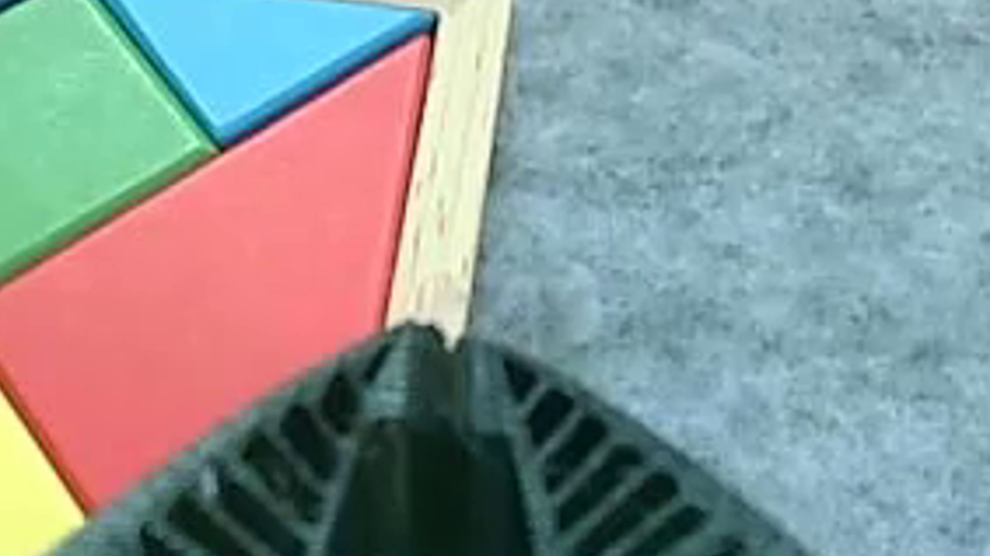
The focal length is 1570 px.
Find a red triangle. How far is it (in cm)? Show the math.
Position in the image: (236, 281)
Edges: (25, 414), (408, 170)
Size in the image = √((408 − 25)² + (414 − 170)²) = 454 px
Physical size ≈ 5.3 cm
Depth = focal length × physical size / size in the image = 1570 × 5.3 / 454 = 18.3 cm
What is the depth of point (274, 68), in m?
0.203
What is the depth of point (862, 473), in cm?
18.7
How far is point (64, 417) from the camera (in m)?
0.176
